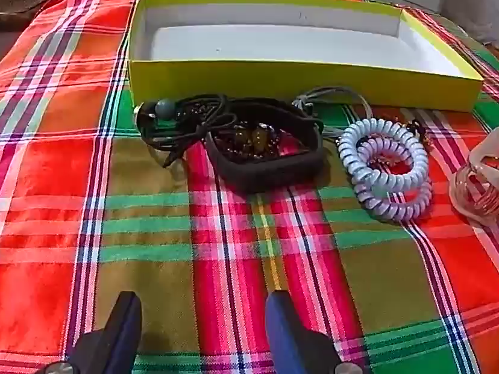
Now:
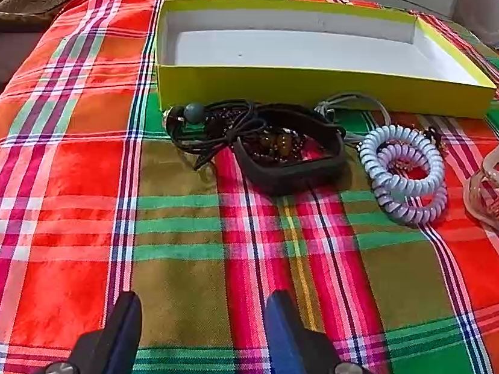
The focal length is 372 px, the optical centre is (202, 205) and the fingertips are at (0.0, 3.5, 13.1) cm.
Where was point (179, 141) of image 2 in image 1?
[150, 138]
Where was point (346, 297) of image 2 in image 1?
[323, 299]
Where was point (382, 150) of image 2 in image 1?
[362, 144]
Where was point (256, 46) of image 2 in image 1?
[236, 40]
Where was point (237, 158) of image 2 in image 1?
[209, 155]
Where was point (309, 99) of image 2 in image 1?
[287, 93]
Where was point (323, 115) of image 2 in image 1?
[301, 109]
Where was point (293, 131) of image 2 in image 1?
[270, 126]
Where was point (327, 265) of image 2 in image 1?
[302, 265]
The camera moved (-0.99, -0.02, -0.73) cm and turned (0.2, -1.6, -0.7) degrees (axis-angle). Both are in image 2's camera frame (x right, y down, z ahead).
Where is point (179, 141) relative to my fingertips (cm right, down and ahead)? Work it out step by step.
In image 1: (150, 138)
Lens distortion: too large to triangulate
Estimated depth ~ 21.6 cm
Right of the camera = (x - centre x) * depth / focal length = (179 - 202) * 21.6 / 372 = -1.3 cm
Down from the camera = (y - centre y) * depth / focal length = (141 - 205) * 21.6 / 372 = -3.7 cm
From the fingertips = (right, down, depth) - fingertips = (-1.3, -3.7, 21.6) - (0.0, 3.5, 13.1) = (-1.3, -7.2, 8.5) cm
Between the fingers? no
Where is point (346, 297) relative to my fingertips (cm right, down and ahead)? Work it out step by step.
In image 1: (323, 299)
Lens distortion: too large to triangulate
Estimated depth ~ 15.4 cm
Right of the camera ~ 6.5 cm
Down from the camera ~ 4.1 cm
From the fingertips = (right, down, depth) - fingertips = (6.5, 4.1, 15.4) - (0.0, 3.5, 13.1) = (6.5, 0.6, 2.3) cm
Between the fingers? no
